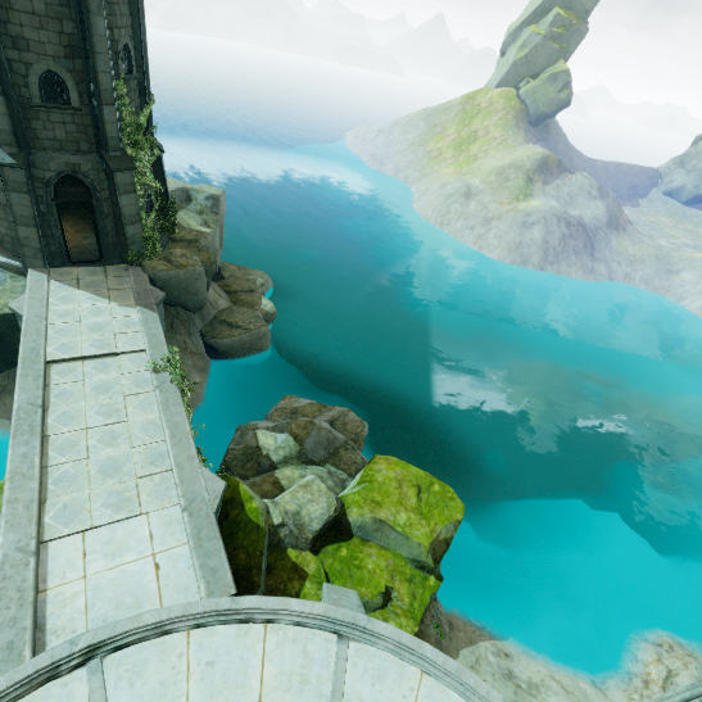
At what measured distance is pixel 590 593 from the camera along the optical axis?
16.0 m

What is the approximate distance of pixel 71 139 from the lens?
14359 millimetres

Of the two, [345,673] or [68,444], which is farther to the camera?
[68,444]

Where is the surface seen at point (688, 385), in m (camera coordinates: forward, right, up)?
(33.86, 26.44, -2.77)

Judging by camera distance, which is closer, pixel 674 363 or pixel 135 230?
pixel 135 230

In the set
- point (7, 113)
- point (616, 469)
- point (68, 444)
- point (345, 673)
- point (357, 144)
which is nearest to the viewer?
point (345, 673)

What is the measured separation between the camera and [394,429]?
29.6 m

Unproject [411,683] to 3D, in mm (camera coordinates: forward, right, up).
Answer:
(7775, 1135, -6371)

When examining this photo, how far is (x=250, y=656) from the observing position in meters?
7.50

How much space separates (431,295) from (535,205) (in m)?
15.2

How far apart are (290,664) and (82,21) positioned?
18660 mm

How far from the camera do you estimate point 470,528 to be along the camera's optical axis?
60.6 ft

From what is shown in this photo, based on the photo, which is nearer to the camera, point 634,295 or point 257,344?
point 257,344

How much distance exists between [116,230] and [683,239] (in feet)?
202

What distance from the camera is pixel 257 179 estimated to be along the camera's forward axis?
61.7 metres

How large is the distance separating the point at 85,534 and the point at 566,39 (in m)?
74.9

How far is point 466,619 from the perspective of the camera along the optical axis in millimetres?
13778

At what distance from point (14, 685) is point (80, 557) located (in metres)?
2.23

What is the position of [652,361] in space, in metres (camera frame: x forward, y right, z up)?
(36.07, 25.24, -0.91)

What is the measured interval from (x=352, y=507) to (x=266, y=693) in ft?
20.6

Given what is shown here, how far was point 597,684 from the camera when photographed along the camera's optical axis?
13.1 meters

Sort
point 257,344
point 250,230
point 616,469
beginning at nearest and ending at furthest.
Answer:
1. point 257,344
2. point 616,469
3. point 250,230

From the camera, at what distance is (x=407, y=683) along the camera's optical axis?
25.5 feet
